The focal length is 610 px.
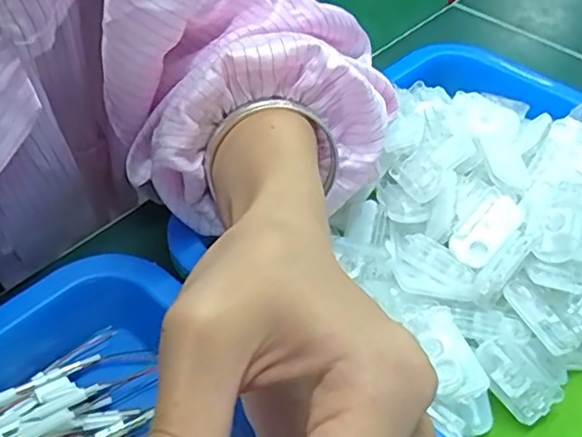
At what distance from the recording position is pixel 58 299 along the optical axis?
0.279 meters

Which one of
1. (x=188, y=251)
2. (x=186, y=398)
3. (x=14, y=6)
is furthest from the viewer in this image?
(x=188, y=251)

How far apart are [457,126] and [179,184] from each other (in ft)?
0.504

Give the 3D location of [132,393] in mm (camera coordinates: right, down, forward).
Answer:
(-70, 77, 271)

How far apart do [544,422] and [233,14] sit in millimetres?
237

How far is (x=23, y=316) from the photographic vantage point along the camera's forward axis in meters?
0.276

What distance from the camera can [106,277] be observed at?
28.3 centimetres

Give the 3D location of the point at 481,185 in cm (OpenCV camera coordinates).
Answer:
(9.3, -1.6, 30.0)

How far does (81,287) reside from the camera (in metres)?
0.282

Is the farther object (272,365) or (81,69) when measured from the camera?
(81,69)

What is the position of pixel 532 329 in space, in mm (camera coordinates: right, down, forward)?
(102, 47, 259)

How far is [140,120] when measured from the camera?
12.06 inches

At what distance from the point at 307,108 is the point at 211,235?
0.073 m

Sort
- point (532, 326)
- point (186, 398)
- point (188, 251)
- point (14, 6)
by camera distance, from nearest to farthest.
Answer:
point (186, 398)
point (14, 6)
point (532, 326)
point (188, 251)

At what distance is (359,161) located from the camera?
11.48 inches

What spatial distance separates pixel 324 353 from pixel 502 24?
47.9 cm

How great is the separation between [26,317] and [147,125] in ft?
0.353

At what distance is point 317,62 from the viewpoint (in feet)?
0.858

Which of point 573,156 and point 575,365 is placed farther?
point 573,156

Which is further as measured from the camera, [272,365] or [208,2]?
[208,2]

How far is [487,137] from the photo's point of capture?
315mm

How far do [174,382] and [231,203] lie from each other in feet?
0.337

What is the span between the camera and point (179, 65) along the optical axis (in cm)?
30.2
